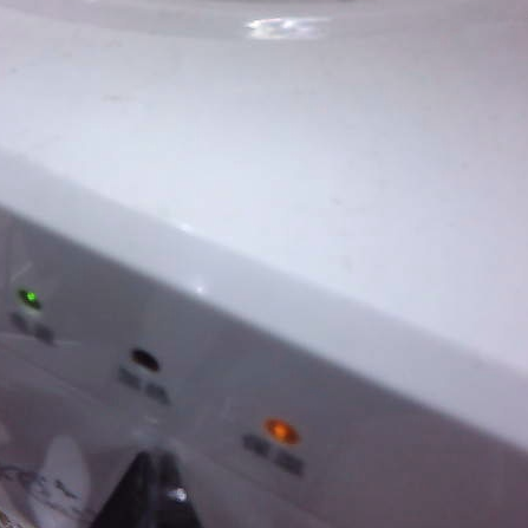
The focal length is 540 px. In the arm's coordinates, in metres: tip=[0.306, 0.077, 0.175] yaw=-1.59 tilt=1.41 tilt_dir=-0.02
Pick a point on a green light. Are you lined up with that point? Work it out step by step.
Green light: pixel (28, 299)
Going straight down, the gripper lands at: (151, 453)
Gap right in the picture: about -0.023 m
Gap up in the picture: about 0.017 m
Picture right, in the arm's axes = (cos(yaw), sin(yaw)) = (cos(-1.59), sin(-1.59)) = (-0.019, -1.000)
Picture up, in the arm's axes = (-sin(yaw), cos(yaw)) = (1.000, -0.019)
Move = gap right * picture right + gap up * picture up = -0.023 * (-0.019, -1.000) + 0.017 * (1.000, -0.019) = (0.017, 0.023) m
Goal = tip + move = (0.306, 0.077) + (0.017, 0.023) = (0.323, 0.100) m
Distance to move = sqrt(0.017^2 + 0.023^2) = 0.029 m
Lined up (within 0.02 m)? 0.029 >= 0.02, so no
